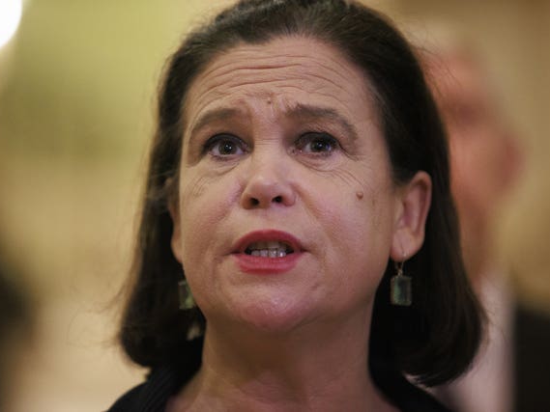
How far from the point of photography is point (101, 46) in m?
9.43

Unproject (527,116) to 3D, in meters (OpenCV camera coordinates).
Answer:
(1.45, -0.52, 9.39)

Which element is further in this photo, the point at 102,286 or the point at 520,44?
the point at 520,44

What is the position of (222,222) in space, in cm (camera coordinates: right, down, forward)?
(-11, 3, 330)

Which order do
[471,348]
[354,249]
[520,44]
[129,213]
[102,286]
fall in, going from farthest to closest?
[520,44] > [102,286] > [129,213] > [471,348] > [354,249]

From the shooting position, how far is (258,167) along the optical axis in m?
3.29

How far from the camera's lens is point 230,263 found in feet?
10.6

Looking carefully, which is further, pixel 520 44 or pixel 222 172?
pixel 520 44

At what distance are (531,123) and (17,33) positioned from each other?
2996 mm

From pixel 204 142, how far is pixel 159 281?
679mm

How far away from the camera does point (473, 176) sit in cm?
649

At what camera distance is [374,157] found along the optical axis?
3596 mm

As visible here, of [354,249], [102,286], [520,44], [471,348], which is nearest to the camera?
[354,249]

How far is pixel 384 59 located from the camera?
378 cm

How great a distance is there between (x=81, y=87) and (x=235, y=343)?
237 inches

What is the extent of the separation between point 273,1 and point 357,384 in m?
0.90

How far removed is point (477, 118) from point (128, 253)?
216cm

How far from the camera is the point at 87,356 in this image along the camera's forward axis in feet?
27.3

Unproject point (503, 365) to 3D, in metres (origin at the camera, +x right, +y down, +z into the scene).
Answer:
(0.84, 0.58, 5.98)

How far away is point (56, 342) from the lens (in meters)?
8.07

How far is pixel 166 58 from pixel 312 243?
120 cm

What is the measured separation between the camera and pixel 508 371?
19.8ft

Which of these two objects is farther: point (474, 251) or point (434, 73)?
point (474, 251)
